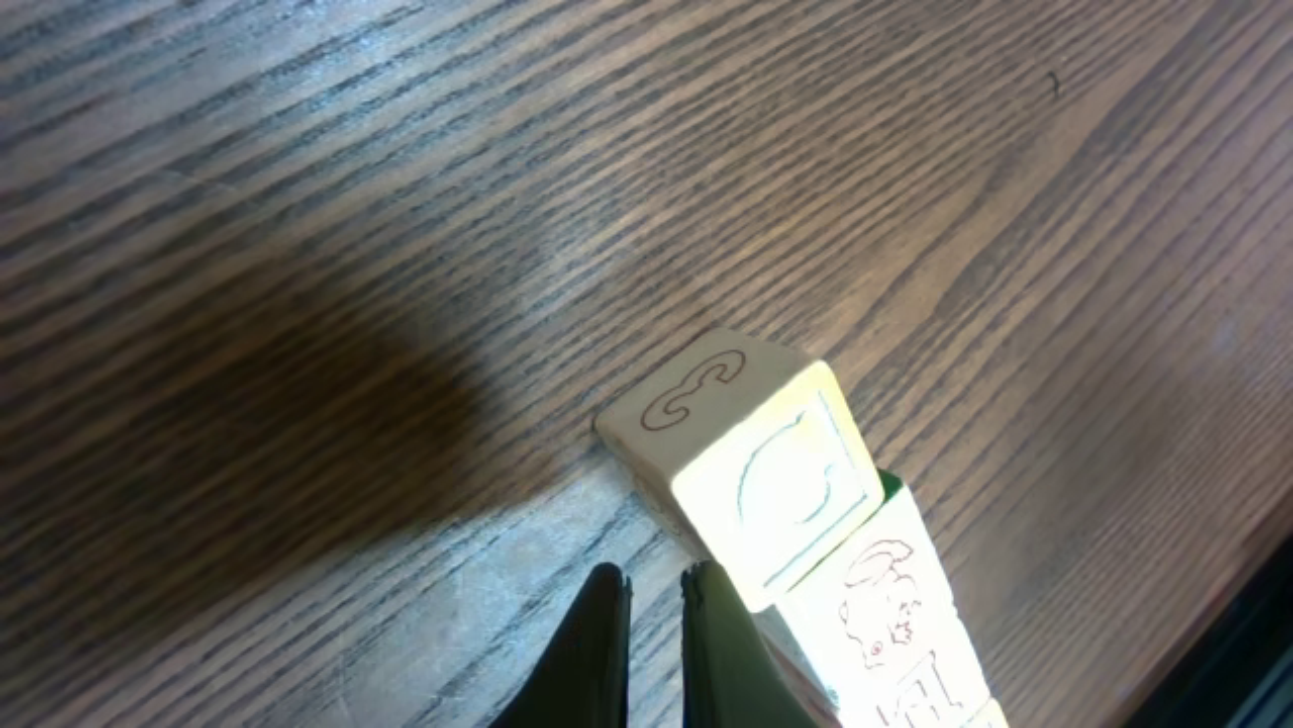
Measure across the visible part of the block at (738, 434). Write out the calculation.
Actual size ≈ 4.0 cm
Edge pixels: (678, 354), (827, 553)
Size in pixels = sqrt((827 - 678)^2 + (553 - 354)^2) = 249 px
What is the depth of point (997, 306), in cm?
15.2
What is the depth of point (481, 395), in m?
0.105
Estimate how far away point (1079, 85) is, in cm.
14.8
